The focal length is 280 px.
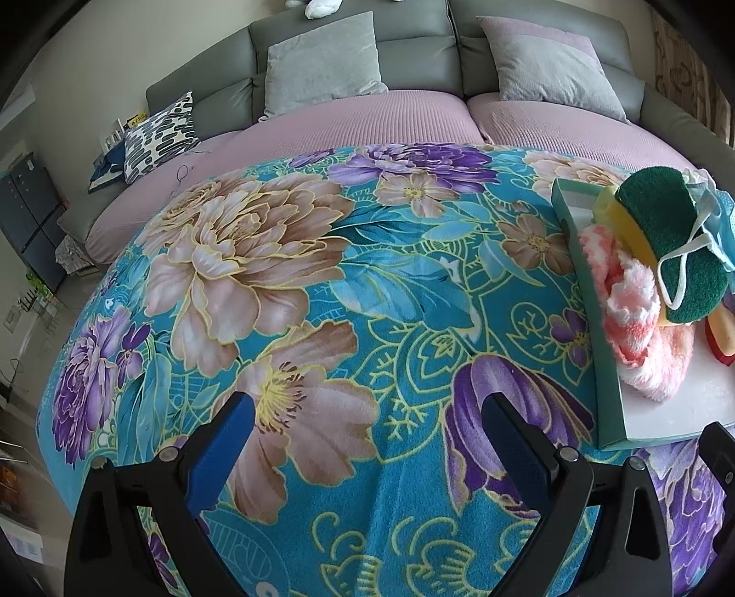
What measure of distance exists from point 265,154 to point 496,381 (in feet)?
1.750

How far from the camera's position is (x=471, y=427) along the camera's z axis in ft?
0.435

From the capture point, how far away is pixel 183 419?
16.1 cm

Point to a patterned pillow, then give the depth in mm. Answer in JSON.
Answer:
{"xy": [161, 133], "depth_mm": 736}

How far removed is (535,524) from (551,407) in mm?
65

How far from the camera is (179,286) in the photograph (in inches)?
9.84

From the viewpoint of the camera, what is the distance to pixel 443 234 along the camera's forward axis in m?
0.216

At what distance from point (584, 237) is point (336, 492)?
0.204 metres

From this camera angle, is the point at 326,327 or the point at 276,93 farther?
the point at 276,93

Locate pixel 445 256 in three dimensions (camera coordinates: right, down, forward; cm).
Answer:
(5.9, -4.4, 20.1)

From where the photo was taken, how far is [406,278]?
0.193 meters

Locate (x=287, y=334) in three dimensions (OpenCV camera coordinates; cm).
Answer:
(-5.4, 1.3, 18.8)

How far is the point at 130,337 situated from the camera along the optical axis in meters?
0.220

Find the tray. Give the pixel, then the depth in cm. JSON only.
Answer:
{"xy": [602, 348], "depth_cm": 11.8}

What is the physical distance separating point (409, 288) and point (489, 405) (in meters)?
0.105

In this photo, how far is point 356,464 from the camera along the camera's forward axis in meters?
0.131

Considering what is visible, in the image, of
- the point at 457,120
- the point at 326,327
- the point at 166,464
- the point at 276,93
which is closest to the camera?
the point at 166,464

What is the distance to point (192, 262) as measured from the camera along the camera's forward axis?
0.864 ft

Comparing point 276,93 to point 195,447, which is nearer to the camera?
point 195,447
